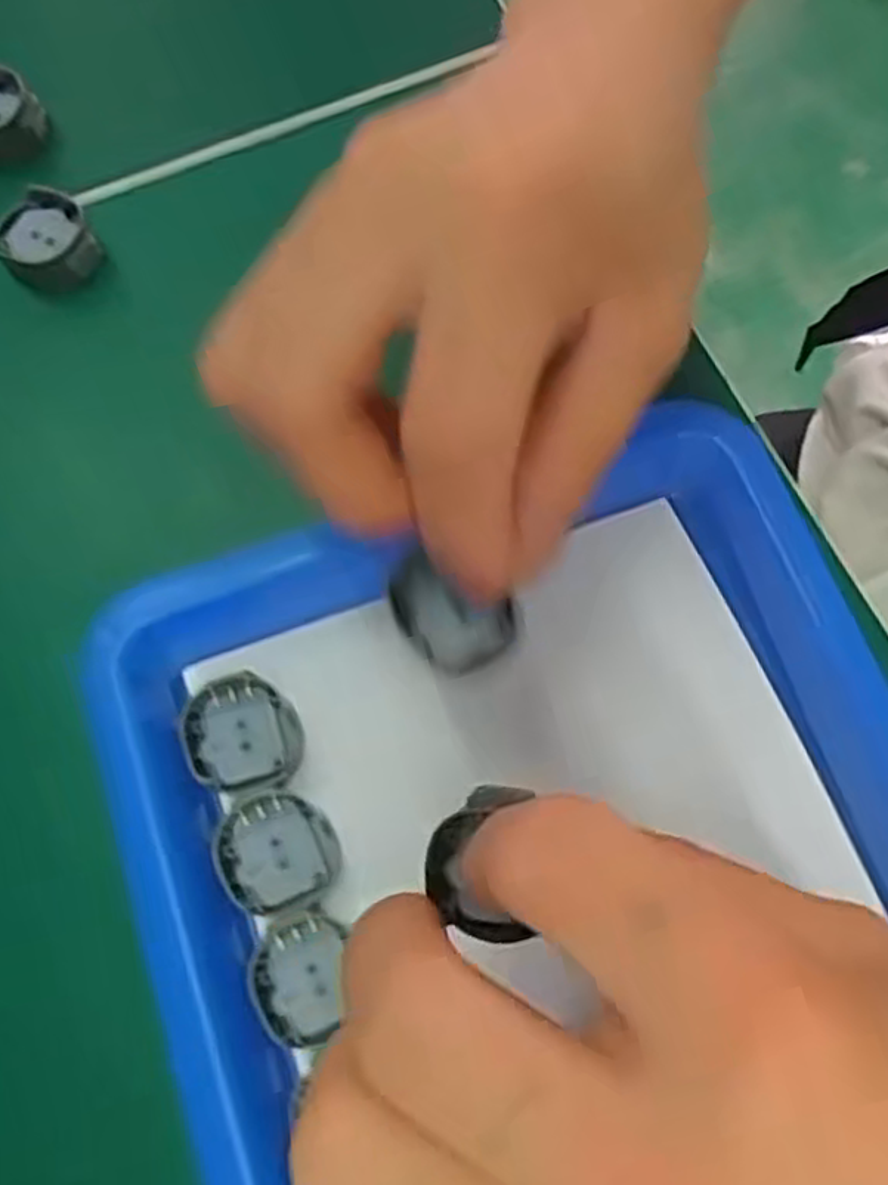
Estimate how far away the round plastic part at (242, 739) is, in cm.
24.4
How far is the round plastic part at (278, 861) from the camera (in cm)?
23.5
